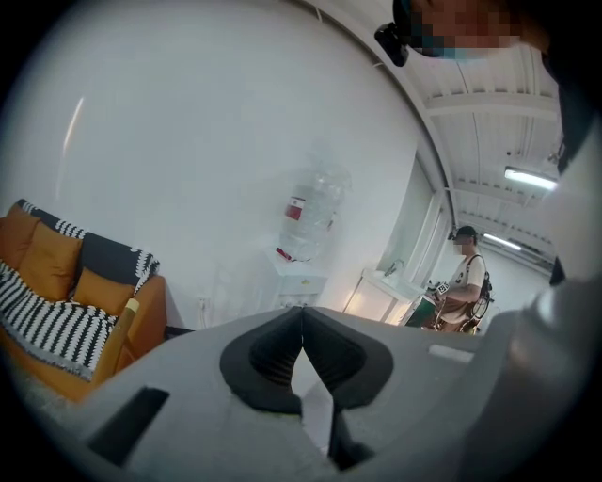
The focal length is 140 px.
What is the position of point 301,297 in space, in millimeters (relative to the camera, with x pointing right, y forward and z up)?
(4, 691, -299)

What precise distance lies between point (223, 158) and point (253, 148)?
0.531ft

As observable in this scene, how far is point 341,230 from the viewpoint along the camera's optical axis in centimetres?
105.6

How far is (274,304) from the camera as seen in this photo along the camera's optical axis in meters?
0.626

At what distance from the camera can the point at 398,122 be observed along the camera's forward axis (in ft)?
3.406

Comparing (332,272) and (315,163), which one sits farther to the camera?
(332,272)

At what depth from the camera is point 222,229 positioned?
0.695 m

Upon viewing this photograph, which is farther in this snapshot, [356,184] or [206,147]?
[356,184]

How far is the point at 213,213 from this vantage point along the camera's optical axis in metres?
0.652

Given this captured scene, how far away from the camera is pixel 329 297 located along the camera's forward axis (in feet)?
4.098

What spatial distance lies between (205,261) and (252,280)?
1.008 feet

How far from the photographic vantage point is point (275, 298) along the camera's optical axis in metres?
0.612

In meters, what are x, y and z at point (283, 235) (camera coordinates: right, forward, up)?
(-0.083, 0.683, 0.013)

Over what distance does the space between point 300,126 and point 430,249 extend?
3.953 meters

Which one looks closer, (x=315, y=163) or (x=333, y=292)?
(x=315, y=163)

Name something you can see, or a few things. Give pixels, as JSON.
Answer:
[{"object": "person", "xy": [466, 283]}]

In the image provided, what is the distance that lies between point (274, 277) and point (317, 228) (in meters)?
0.297

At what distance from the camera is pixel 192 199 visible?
0.586 m
